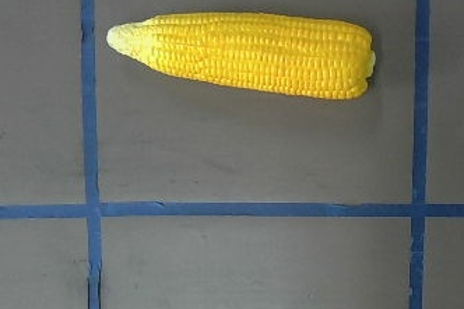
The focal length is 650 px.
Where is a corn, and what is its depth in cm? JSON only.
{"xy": [264, 52], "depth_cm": 42.1}
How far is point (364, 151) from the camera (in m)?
0.467
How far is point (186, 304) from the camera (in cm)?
48.3
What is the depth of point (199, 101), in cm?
46.9
